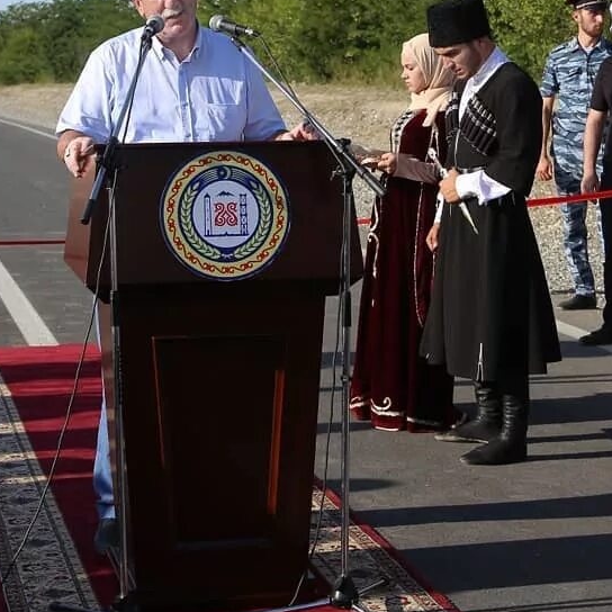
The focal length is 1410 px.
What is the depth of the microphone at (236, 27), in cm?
399.4
